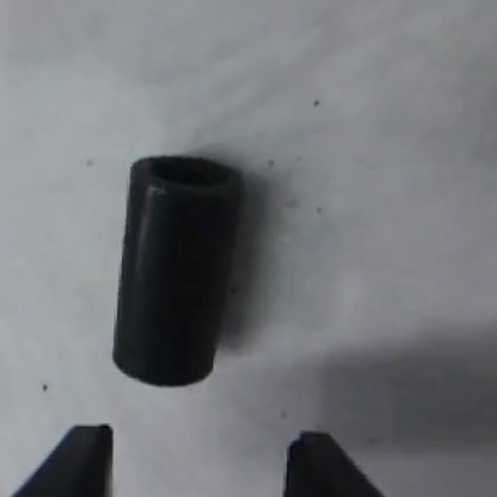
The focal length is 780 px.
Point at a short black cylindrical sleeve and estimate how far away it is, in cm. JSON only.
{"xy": [180, 273], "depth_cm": 12.2}
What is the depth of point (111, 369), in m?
0.154
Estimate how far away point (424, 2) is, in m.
0.108
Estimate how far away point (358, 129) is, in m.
0.117
